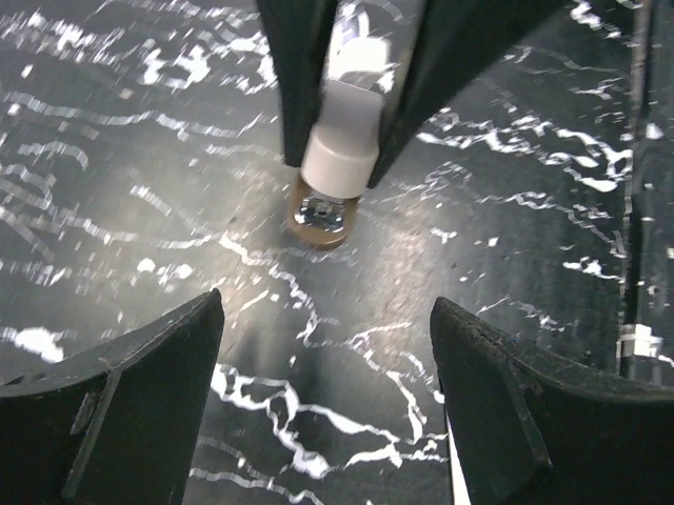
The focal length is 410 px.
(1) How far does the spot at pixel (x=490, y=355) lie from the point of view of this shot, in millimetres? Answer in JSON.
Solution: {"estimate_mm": 93}
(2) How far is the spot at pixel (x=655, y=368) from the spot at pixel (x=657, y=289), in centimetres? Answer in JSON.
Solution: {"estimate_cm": 5}
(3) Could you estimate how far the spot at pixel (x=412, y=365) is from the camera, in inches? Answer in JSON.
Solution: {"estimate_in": 10}
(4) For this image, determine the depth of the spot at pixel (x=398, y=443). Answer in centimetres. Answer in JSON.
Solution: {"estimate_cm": 24}
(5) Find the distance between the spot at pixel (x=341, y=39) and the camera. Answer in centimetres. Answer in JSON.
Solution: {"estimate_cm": 29}
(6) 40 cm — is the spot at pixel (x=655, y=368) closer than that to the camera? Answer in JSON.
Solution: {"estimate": true}
